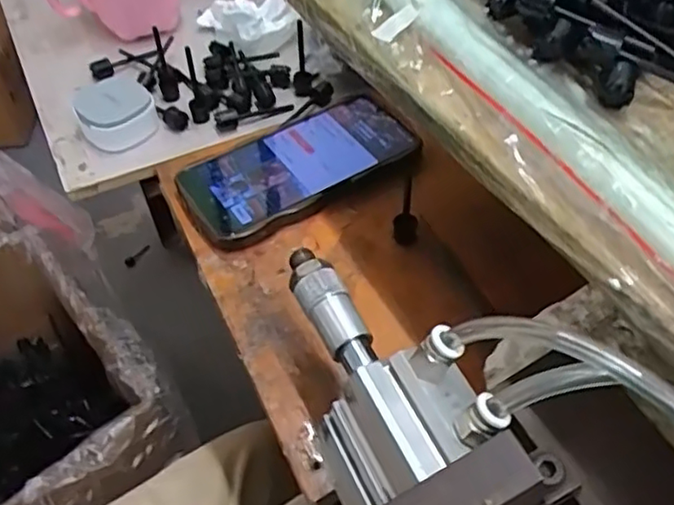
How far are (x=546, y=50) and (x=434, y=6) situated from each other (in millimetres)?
63

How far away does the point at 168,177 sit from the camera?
45.5 cm

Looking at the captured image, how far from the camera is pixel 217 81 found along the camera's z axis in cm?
51.6

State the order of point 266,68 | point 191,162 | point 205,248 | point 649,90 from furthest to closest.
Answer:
point 266,68 → point 191,162 → point 205,248 → point 649,90

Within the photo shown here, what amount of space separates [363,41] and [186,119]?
0.206 m

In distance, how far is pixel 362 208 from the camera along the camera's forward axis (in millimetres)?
432

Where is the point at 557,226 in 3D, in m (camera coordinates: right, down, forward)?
(0.084, -0.010, 0.247)

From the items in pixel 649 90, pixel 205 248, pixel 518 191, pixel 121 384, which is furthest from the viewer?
pixel 121 384

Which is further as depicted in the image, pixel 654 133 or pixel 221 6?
pixel 221 6

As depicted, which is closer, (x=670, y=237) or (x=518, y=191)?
(x=670, y=237)

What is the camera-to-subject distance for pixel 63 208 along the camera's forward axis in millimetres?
1034

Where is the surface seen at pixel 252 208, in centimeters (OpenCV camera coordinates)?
(-5.6, -2.9, 41.9)

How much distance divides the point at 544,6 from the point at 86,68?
0.396 metres

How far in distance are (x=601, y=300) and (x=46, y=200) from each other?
0.943 meters

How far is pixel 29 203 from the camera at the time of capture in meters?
1.046

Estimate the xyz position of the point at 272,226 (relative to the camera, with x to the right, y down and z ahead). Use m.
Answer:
(-0.042, -0.017, 0.417)

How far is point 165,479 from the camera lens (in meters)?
0.516

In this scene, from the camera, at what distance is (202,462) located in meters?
0.527

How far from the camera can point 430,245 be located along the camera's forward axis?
41.3cm

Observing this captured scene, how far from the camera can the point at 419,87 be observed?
30.3 centimetres

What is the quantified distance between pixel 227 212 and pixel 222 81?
15.1 centimetres

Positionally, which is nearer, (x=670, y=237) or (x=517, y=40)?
(x=670, y=237)

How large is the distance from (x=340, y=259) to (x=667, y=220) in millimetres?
222
